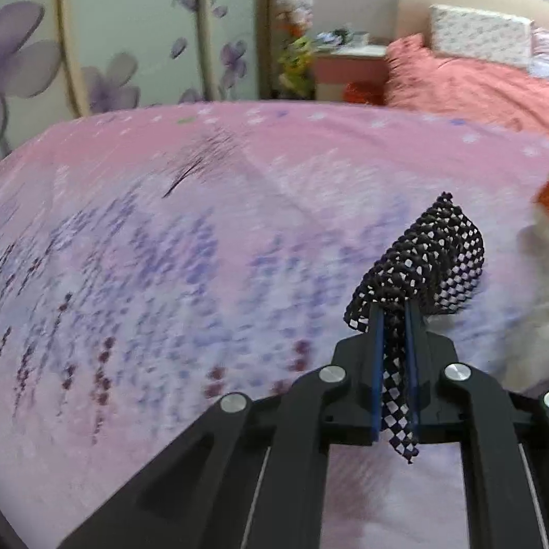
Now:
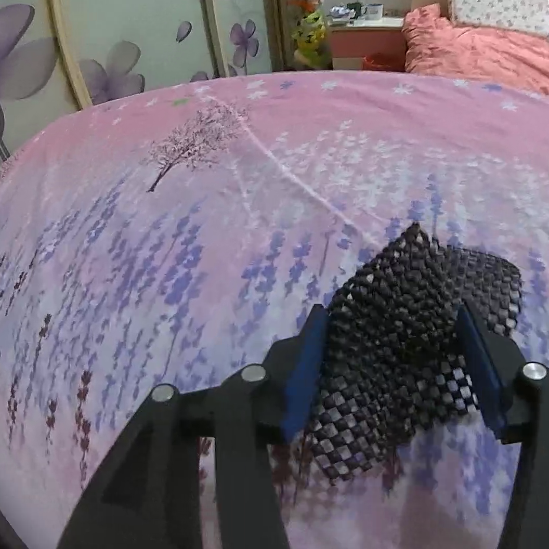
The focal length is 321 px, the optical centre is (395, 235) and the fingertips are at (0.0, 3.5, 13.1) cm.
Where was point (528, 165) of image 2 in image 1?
[481, 187]
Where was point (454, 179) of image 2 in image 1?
[417, 198]
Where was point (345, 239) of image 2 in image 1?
[330, 239]
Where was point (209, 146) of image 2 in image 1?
[216, 163]
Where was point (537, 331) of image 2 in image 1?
[476, 311]
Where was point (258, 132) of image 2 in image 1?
[258, 154]
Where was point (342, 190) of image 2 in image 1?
[328, 203]
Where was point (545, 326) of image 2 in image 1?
[482, 310]
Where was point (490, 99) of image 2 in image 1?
[454, 132]
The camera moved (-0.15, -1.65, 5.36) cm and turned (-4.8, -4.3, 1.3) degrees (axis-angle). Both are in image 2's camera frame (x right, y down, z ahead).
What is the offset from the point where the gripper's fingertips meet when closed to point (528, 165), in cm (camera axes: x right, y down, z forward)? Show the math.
Same point in image 1: (481, 187)
Lens distortion: too large to triangulate
Depth ≈ 22.5 cm
Right of the camera ≈ 10.2 cm
Down from the camera ≈ -5.3 cm
Offset = (right, down, depth) − fingertips = (10.2, -5.3, 22.5) − (0.0, 3.5, 13.1) = (10.2, -8.8, 9.4) cm
Would the fingertips close on that exact spot? no
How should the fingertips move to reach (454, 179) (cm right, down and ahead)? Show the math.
Same point in image 1: (417, 198)
Lens distortion: too large to triangulate
Depth ≈ 20.8 cm
Right of the camera = (x − centre x) × depth ÷ focal length = (454 − 395) × 20.8 ÷ 321 = 3.8 cm
Down from the camera = (y − centre y) × depth ÷ focal length = (179 − 235) × 20.8 ÷ 321 = -3.6 cm
Offset = (right, down, depth) − fingertips = (3.8, -3.6, 20.8) − (0.0, 3.5, 13.1) = (3.8, -7.1, 7.7) cm
Would the fingertips close on that exact spot? no
